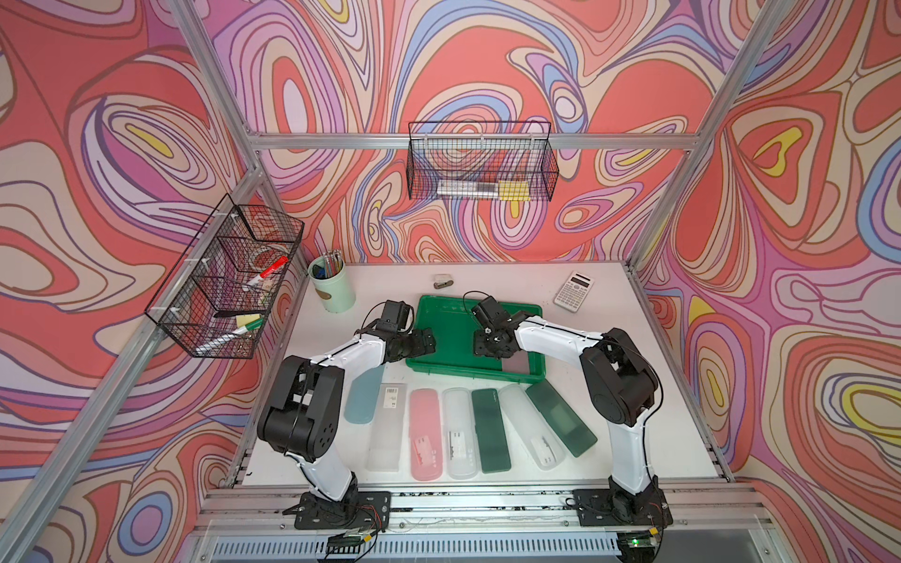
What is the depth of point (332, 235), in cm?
117.0
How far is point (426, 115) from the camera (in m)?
0.89
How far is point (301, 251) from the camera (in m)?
1.21
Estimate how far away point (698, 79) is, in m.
0.82
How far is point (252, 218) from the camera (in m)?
0.96
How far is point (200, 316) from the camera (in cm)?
71.4
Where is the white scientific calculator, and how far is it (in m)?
(575, 288), 1.141 m
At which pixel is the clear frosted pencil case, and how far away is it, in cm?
(385, 451), 83.5 cm
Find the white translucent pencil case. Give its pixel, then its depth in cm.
(461, 457), 81.1 cm
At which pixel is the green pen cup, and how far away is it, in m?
(329, 277), 1.004 m
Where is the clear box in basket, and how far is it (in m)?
(486, 189), 0.834 m
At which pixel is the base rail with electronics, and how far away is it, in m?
(427, 524), 0.735 m
